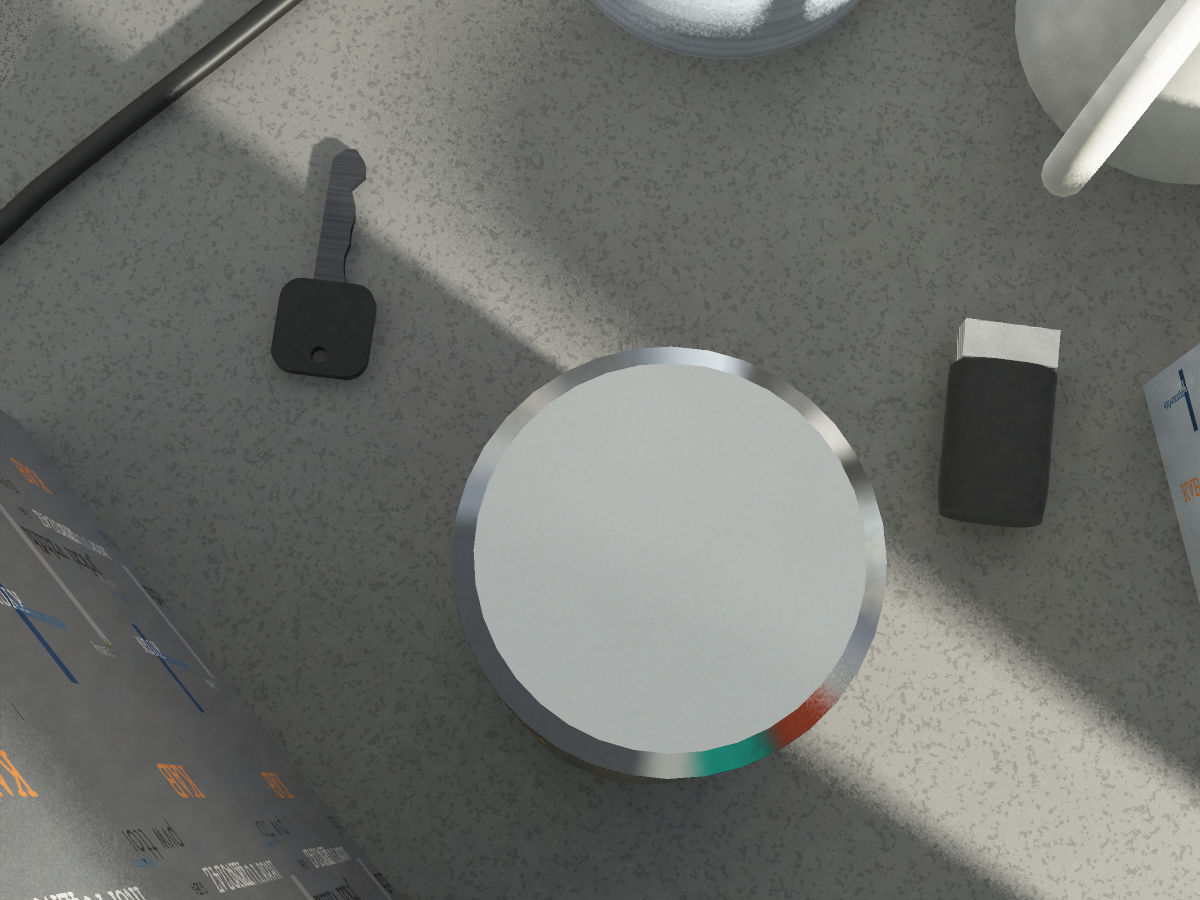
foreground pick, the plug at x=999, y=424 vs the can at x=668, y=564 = the can
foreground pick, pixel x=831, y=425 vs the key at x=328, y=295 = pixel x=831, y=425
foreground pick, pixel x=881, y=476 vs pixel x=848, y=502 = pixel x=848, y=502
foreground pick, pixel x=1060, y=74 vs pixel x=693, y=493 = pixel x=693, y=493
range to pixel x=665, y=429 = 11.3 in
